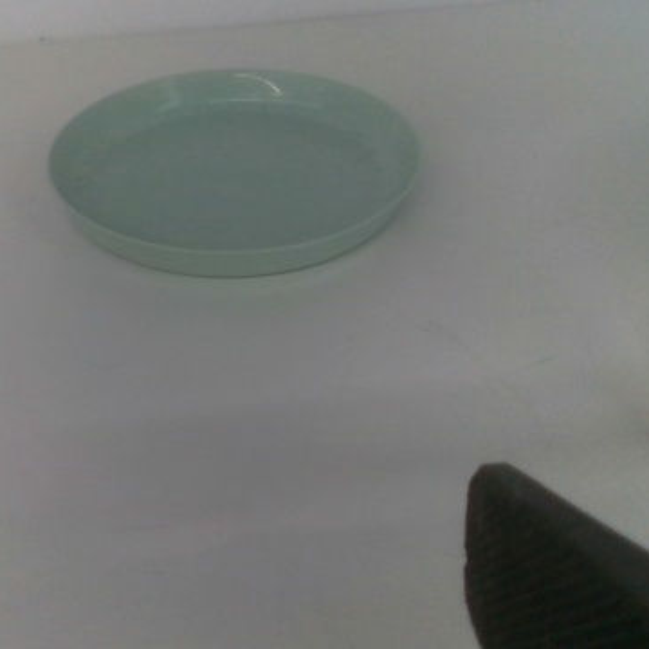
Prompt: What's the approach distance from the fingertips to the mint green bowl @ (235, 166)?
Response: 33.6 cm

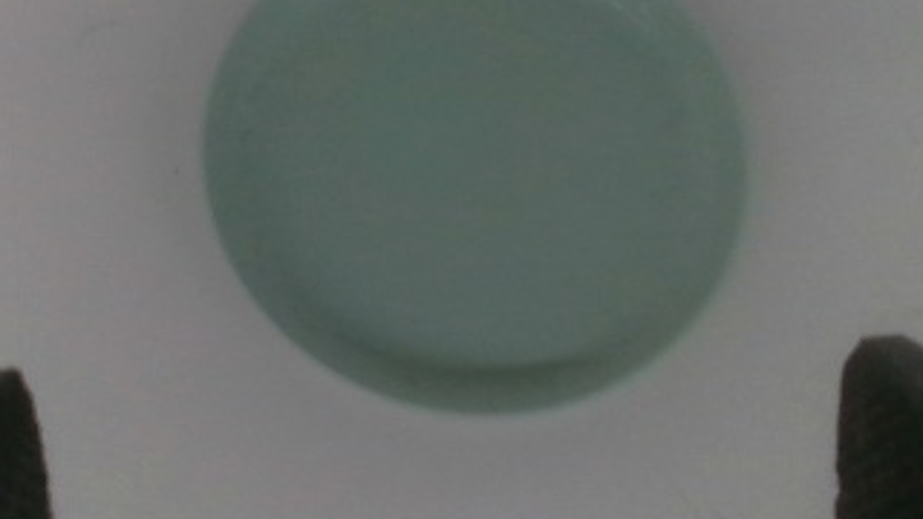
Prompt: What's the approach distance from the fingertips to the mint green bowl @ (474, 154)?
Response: 31.9 cm

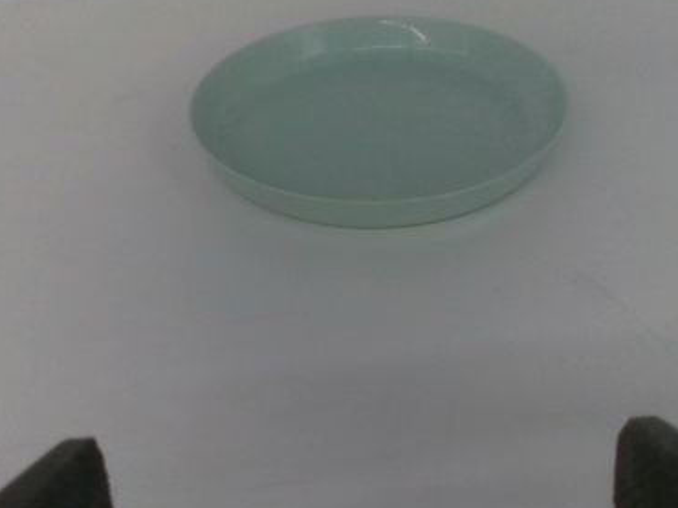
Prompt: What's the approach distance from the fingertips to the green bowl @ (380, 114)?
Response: 33.6 cm

